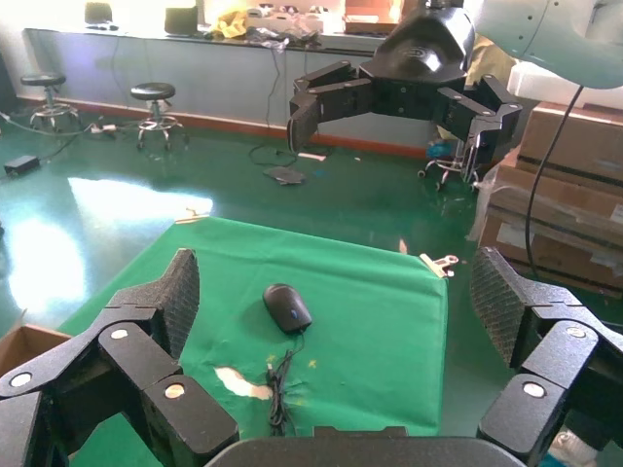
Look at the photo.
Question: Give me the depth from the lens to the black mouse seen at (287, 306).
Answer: Approximately 67.4 cm.

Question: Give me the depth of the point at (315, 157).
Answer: Approximately 326.2 cm.

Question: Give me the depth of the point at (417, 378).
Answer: Approximately 60.9 cm.

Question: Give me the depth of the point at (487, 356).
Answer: Approximately 170.4 cm.

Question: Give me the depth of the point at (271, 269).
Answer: Approximately 79.6 cm.

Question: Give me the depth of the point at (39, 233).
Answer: Approximately 229.7 cm.

